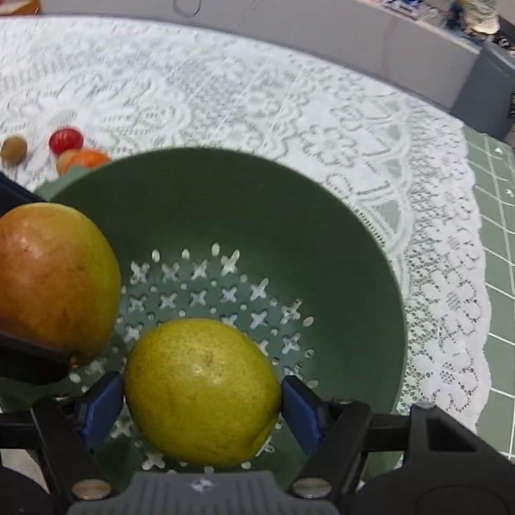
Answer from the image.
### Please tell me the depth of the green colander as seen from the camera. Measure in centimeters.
24.9 centimetres

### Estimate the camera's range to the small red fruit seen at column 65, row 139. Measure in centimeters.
29.9 centimetres

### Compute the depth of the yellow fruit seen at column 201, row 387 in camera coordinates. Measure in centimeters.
12.1 centimetres

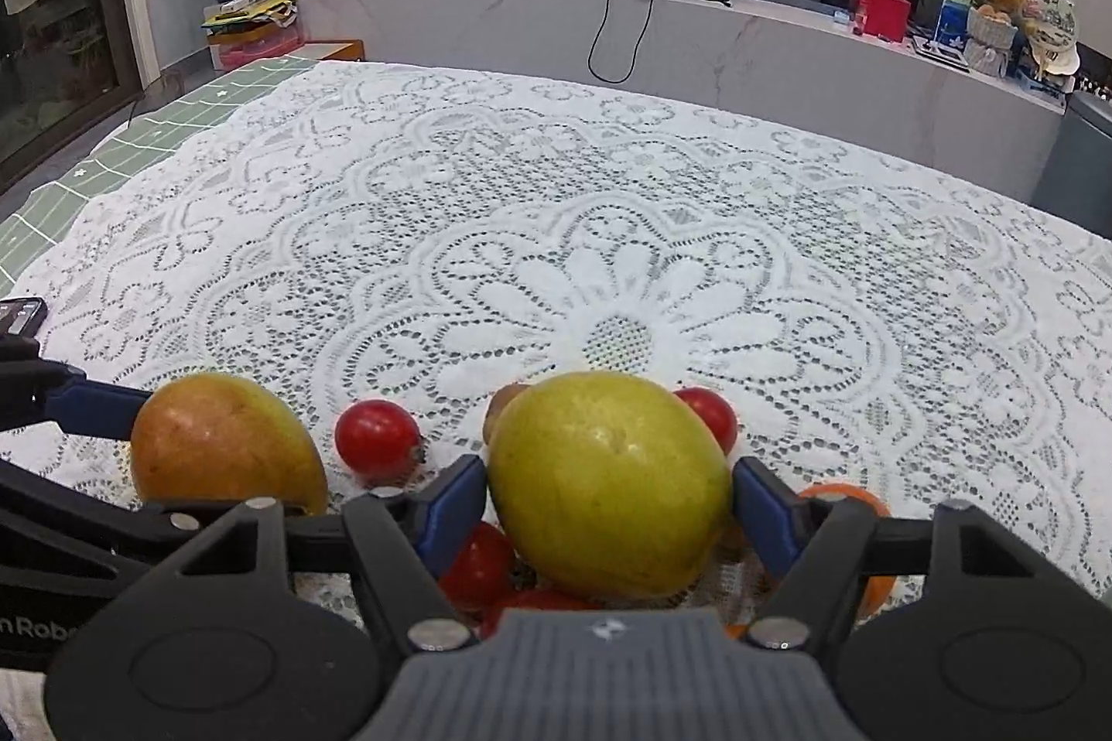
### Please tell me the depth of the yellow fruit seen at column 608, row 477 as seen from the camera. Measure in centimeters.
12.0 centimetres

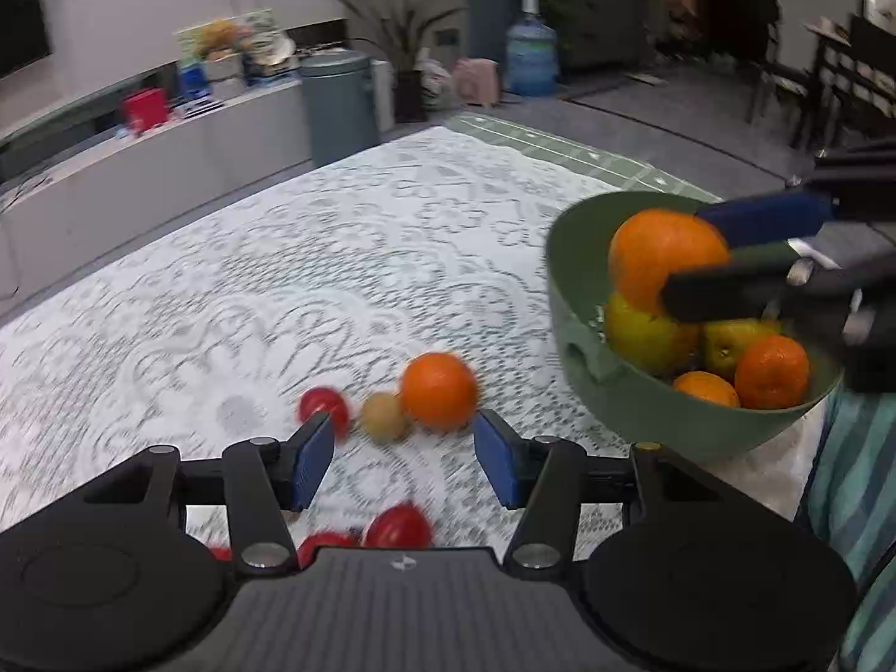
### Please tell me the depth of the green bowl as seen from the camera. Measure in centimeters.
18.5 centimetres

